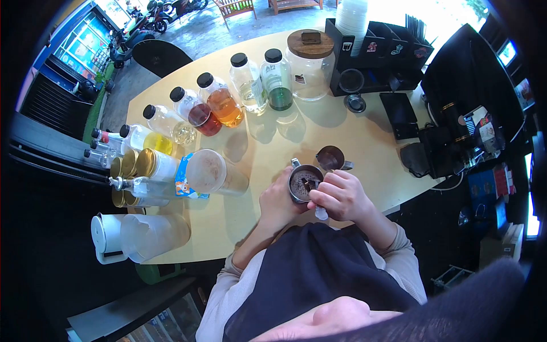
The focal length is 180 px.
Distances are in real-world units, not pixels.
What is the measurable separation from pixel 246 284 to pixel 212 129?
483 millimetres

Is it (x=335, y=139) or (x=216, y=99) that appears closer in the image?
(x=216, y=99)

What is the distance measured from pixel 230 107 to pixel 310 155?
28.2 cm

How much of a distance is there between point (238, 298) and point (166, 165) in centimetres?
42.3

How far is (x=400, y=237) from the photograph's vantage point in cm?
31.9

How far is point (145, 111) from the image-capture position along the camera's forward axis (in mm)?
348

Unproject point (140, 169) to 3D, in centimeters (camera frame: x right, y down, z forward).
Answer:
(-39.9, -1.9, 39.8)

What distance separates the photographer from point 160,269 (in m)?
1.109

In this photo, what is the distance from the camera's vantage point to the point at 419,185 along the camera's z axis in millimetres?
474

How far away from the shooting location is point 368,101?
52.9cm

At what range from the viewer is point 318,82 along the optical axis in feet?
1.771

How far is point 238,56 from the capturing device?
13.39 inches

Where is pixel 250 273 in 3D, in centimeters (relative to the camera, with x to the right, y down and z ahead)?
(-4.5, 16.6, 26.6)

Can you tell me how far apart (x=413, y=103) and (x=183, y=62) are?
1136 millimetres

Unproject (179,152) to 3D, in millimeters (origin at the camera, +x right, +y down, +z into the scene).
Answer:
(-361, -90, 570)

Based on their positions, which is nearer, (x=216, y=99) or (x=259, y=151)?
(x=216, y=99)

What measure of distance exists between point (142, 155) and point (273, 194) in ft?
1.307

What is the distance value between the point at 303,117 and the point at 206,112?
0.302 meters

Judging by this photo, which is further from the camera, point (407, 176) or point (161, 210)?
point (161, 210)

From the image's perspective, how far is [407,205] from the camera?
4.343ft

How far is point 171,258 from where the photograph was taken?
0.506m
